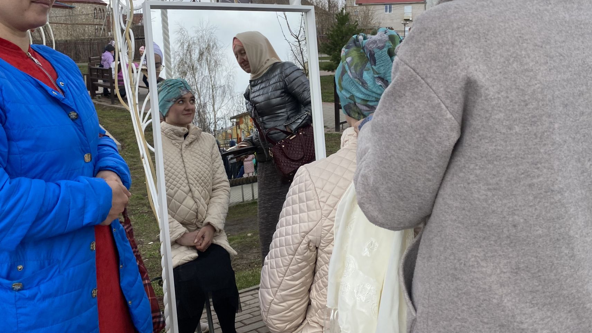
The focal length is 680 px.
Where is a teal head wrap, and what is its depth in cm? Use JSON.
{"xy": [365, 71], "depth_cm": 203.2}
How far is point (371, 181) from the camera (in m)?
1.532
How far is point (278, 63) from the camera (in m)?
2.641
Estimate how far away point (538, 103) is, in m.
1.454
